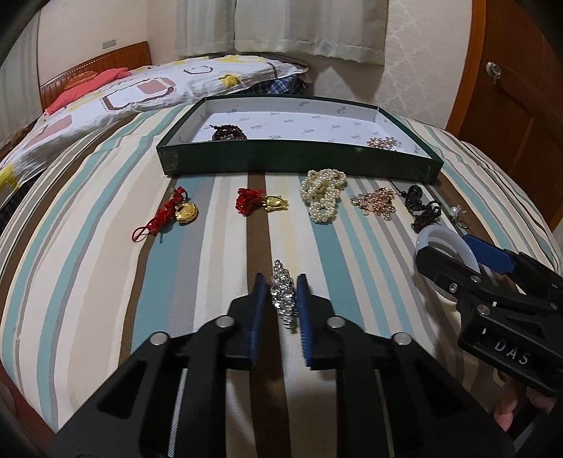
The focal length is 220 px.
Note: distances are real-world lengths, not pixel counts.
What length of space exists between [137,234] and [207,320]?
98 mm

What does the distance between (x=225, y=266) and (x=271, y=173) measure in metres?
0.113

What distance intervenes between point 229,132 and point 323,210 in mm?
166

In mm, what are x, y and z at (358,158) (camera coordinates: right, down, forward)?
(78, -70, 204)

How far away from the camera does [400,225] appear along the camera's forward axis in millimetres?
174

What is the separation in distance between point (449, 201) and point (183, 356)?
296 mm

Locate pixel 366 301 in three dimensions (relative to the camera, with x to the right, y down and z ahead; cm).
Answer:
(5.4, 4.7, 12.4)

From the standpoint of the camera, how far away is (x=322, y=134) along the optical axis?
0.293 m

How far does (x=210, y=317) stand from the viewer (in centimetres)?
11.3

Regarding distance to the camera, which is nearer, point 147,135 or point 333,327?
point 333,327

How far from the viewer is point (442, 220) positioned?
185mm

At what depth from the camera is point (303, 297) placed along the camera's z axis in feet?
0.329

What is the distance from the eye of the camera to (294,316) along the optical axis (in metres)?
0.114

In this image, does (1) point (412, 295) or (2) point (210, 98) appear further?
(2) point (210, 98)

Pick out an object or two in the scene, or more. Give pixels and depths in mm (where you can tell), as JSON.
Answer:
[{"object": "wooden door", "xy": [520, 106]}, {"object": "rose-gold chain", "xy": [376, 203]}, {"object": "green tray", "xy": [282, 158], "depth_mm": 202}, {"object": "patterned quilt", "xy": [141, 91], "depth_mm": 501}, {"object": "pearl strand", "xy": [322, 195]}]

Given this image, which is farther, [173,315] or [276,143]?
[276,143]

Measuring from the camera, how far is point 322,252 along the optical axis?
0.150 meters

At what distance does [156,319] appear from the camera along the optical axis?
107 millimetres
